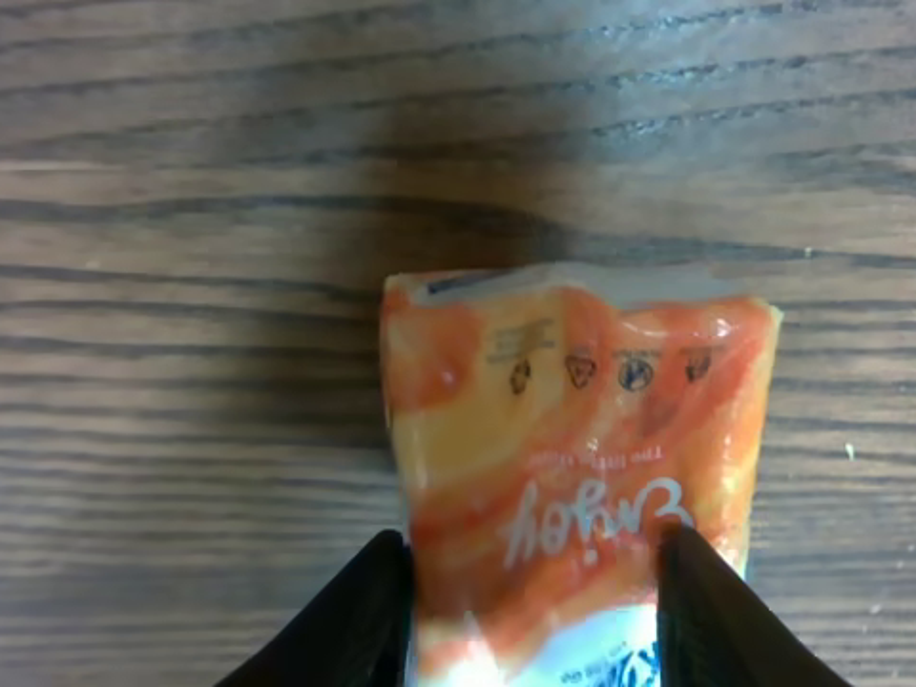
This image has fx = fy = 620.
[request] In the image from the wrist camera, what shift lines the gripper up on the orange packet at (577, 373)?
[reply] 0.8 cm right, then 3.3 cm up
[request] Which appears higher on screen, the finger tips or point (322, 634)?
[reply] the finger tips
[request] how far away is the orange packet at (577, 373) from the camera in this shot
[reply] 8.1 cm
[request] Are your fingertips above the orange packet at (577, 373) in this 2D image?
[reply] no
